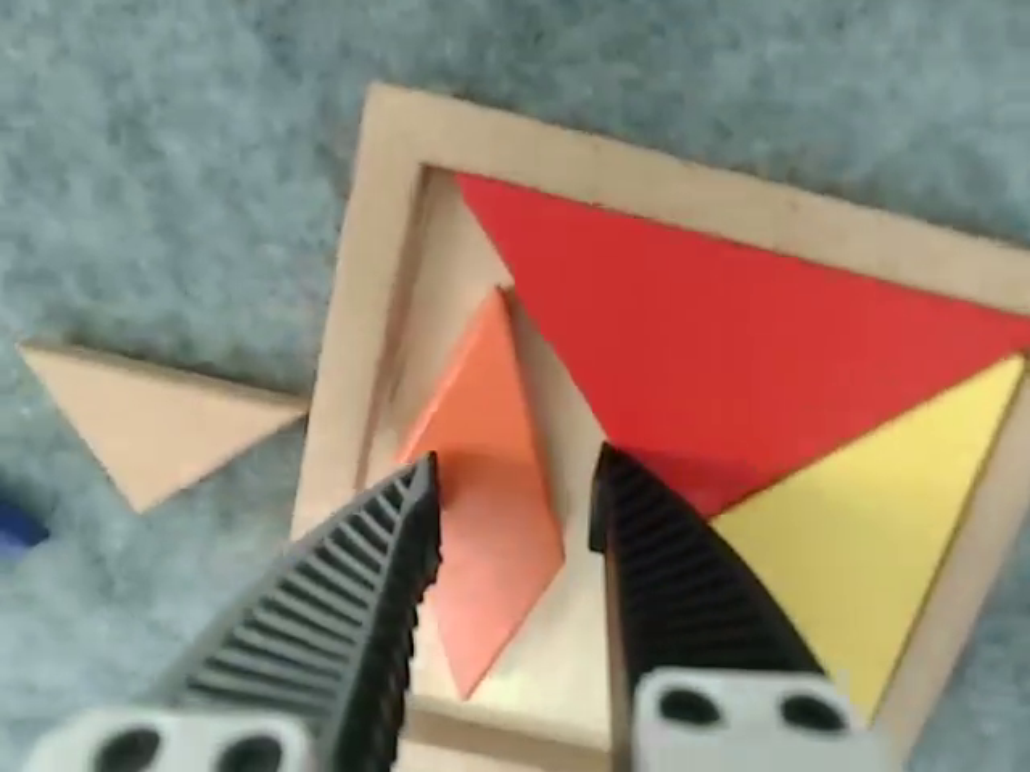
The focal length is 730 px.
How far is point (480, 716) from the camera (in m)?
0.150
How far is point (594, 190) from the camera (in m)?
0.117
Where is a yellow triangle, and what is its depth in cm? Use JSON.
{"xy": [855, 549], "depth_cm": 13.2}
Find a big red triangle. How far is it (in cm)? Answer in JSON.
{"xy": [708, 344], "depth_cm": 12.2}
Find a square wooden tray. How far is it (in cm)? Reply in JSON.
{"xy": [341, 386], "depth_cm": 12.7}
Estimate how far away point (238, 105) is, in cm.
12.0
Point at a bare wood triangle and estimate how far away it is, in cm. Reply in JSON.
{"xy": [155, 420], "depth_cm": 12.5}
